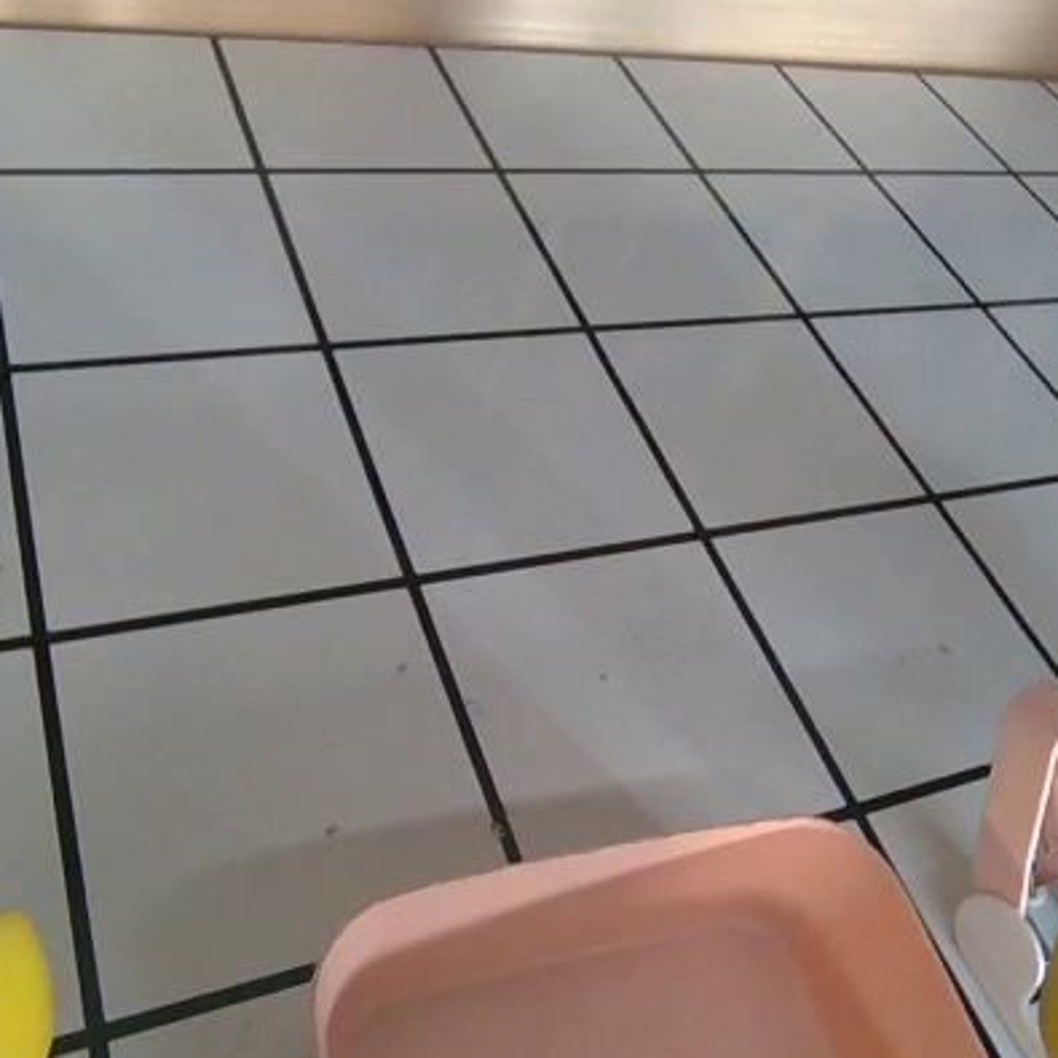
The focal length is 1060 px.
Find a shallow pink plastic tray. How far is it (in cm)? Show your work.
Location: (711, 1024)
Opposite edges: (317, 1019), (965, 1019)
Apparent size = 965 - 317 = 648 px
Physical size ~ 13.7 cm
Distance from the camera = focal length * physical size / apparent size = 1060 * 13.7 / 648 = 22.4 cm
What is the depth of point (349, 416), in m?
0.341
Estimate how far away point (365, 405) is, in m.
0.345
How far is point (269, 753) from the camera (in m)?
0.265
